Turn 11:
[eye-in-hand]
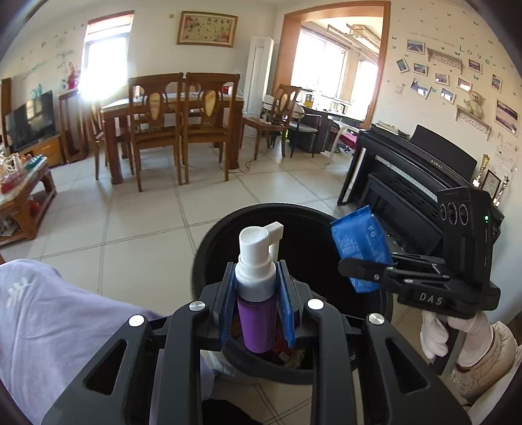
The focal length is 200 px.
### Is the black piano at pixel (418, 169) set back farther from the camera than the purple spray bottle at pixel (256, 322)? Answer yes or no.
Yes

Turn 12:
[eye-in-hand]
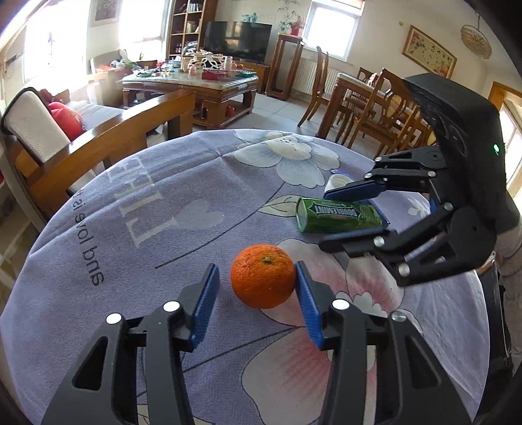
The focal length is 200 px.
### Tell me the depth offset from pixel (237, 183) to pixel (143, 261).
-66 mm

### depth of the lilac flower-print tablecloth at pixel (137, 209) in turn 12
141 mm

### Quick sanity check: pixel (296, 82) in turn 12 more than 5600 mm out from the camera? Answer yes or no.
No

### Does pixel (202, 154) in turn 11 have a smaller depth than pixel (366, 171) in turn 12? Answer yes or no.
No

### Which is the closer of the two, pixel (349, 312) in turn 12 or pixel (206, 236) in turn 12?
Pixel (349, 312) in turn 12

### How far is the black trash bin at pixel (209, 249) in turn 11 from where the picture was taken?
238 mm

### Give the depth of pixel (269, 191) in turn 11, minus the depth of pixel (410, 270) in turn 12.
1718 mm

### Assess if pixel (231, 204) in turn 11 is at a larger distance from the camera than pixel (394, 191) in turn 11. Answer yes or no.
Yes

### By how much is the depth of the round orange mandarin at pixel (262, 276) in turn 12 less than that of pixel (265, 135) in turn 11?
2757 mm

